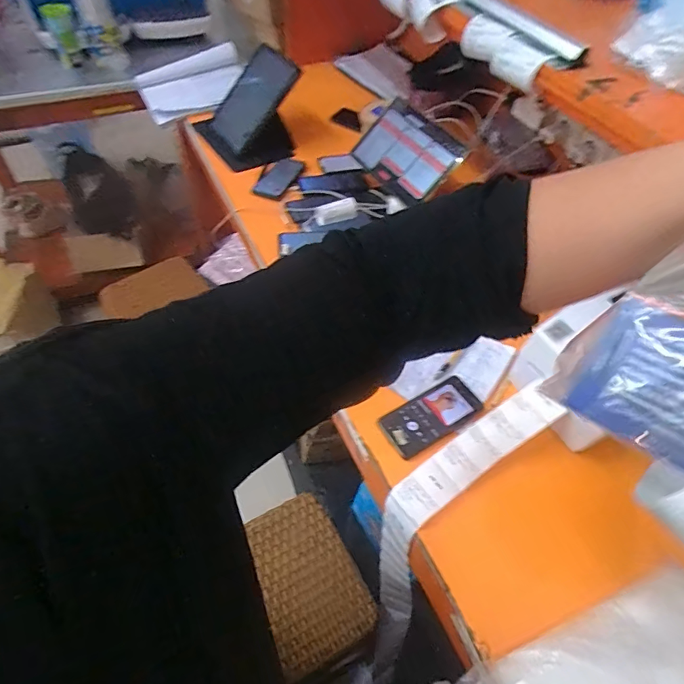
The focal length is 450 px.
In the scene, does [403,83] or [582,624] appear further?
[403,83]

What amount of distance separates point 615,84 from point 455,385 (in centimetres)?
47.6

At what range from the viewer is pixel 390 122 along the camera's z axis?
3.361 ft

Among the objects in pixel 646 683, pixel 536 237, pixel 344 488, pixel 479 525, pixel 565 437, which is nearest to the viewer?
pixel 536 237

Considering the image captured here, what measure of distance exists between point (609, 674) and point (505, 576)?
0.137 m

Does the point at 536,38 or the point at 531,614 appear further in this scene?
the point at 536,38

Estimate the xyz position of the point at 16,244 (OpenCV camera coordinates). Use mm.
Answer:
(-1453, -437, 2017)

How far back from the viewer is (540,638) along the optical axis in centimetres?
53.8

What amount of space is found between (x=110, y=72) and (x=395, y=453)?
150.1cm

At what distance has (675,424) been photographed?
0.564 ft

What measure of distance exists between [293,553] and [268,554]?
0.049 metres

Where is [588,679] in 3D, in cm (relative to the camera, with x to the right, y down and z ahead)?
(26.9, 36.8, 49.2)

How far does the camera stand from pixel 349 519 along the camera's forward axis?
4.328ft

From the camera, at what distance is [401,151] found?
102.1 cm

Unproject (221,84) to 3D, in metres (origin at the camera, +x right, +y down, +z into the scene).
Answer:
(-0.394, -0.837, 1.471)

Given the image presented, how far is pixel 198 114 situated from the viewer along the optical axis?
4.108 ft

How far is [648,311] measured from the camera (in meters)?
0.180

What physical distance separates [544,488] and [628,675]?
22.7 cm

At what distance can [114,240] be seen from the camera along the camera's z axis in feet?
5.950

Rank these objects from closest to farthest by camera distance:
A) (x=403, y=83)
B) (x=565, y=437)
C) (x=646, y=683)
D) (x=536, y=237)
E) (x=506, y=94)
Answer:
(x=536, y=237)
(x=646, y=683)
(x=565, y=437)
(x=506, y=94)
(x=403, y=83)

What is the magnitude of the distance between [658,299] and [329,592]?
840 mm

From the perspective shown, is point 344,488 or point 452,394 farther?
point 344,488

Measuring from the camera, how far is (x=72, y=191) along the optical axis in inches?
85.68
